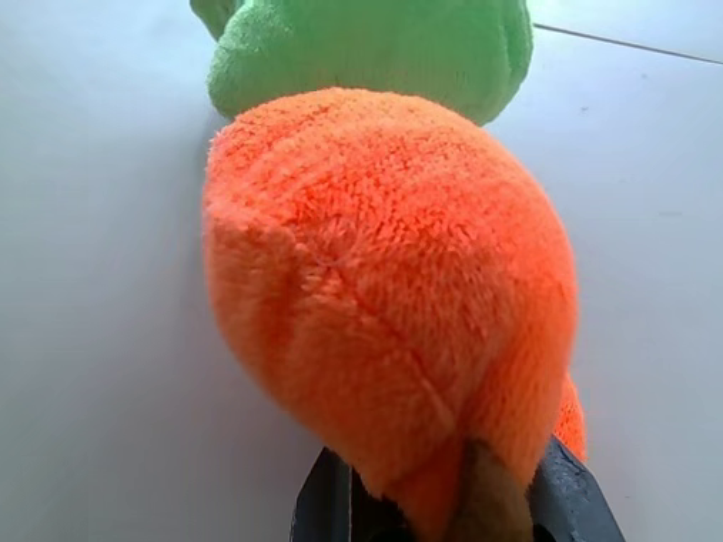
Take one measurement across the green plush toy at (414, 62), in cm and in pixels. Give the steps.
Real size ≈ 6.7 cm
Endpoints: (213, 62), (528, 62)
Apparent size = 528 - 213 = 315 px
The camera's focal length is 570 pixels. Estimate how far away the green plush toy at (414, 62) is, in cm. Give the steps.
Depth = focal length * real size / apparent size = 570 * 6.7 / 315 = 12.1 cm
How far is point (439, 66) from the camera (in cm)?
11.4
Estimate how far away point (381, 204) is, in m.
0.065
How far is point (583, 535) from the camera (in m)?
0.061
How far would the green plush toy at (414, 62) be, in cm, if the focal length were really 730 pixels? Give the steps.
Depth = focal length * real size / apparent size = 730 * 6.7 / 315 = 15.5 cm
